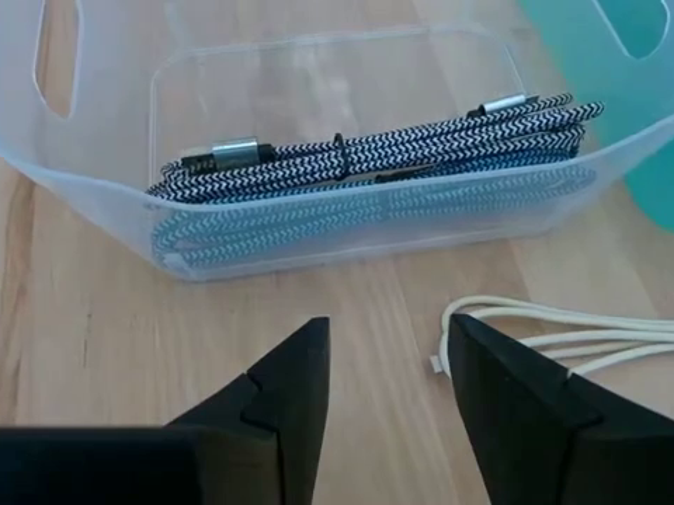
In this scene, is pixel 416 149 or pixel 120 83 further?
pixel 120 83

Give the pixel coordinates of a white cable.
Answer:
[608,337]

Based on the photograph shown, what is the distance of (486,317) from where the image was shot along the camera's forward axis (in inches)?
6.67

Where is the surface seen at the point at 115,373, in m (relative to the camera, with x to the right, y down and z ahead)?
(-0.078, 0.043, 0.160)

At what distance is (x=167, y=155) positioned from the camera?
0.655 feet

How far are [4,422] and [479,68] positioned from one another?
0.810 feet

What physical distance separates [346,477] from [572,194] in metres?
0.129

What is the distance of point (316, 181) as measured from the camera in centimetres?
16.9

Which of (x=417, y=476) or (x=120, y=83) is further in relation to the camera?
(x=120, y=83)

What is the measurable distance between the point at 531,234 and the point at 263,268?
0.359 ft

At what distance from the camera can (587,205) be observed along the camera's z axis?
0.623 feet

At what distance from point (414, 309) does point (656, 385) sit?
0.090 metres

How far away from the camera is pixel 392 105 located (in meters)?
0.214

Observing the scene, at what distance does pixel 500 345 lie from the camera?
84mm

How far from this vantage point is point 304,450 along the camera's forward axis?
0.240 ft

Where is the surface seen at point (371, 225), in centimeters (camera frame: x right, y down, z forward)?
(1.3, -1.0, 16.6)

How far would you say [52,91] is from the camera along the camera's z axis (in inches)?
8.41

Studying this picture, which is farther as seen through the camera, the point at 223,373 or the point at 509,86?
the point at 509,86
